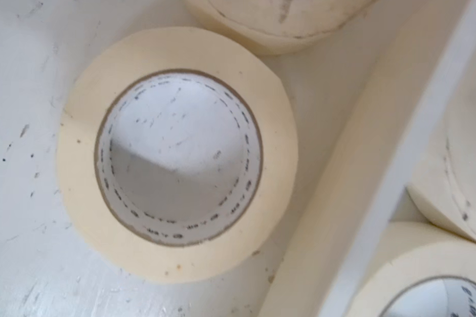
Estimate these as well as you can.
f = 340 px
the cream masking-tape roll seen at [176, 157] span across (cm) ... 11.5
